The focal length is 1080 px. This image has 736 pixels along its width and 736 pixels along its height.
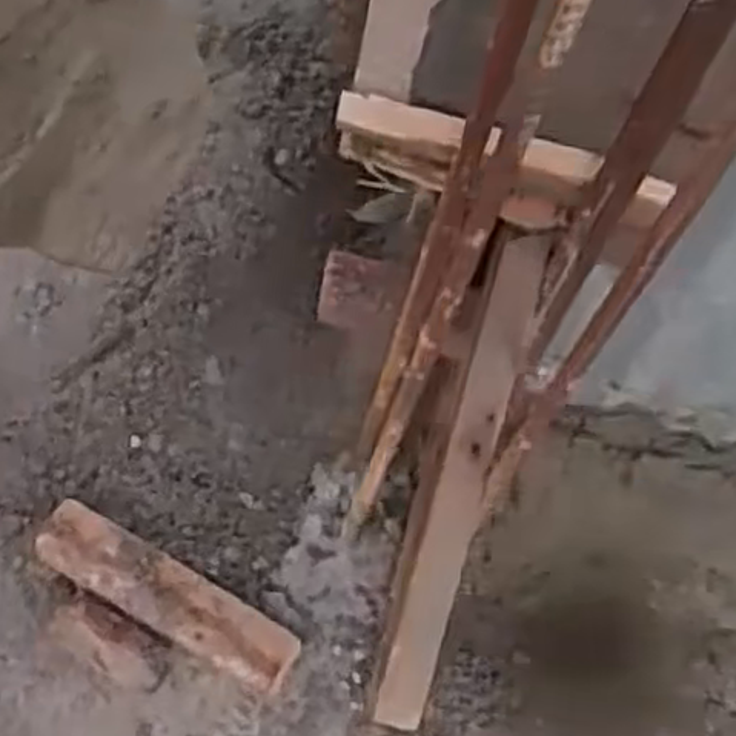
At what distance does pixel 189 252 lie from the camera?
1252mm

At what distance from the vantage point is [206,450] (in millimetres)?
1214

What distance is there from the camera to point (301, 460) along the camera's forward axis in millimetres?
1232

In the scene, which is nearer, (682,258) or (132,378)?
(682,258)

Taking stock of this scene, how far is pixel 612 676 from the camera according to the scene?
3.784 ft

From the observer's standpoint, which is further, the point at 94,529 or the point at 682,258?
the point at 94,529

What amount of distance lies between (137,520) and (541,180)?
562mm

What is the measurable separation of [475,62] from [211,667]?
0.66 metres

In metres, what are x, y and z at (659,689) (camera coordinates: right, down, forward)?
(0.308, 0.340, 1.150)

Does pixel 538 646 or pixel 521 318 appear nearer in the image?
pixel 521 318

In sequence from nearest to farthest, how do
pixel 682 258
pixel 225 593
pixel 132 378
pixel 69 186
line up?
pixel 69 186 → pixel 682 258 → pixel 225 593 → pixel 132 378

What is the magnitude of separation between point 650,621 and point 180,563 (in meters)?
0.51

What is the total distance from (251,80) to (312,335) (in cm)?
33.7

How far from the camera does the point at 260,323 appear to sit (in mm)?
1257

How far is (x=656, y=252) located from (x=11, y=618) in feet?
2.62

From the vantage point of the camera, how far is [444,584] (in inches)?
39.80

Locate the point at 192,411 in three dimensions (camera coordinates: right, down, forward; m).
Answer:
(-0.199, 0.049, 1.221)

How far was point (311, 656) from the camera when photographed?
44.70 inches

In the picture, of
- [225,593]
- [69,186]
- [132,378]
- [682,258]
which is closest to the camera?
[69,186]

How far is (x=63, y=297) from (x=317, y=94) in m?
0.40

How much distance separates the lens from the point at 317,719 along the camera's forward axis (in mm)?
1106

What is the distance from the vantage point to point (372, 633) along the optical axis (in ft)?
3.77

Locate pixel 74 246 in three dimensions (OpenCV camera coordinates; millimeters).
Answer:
(-216, -89, 792)
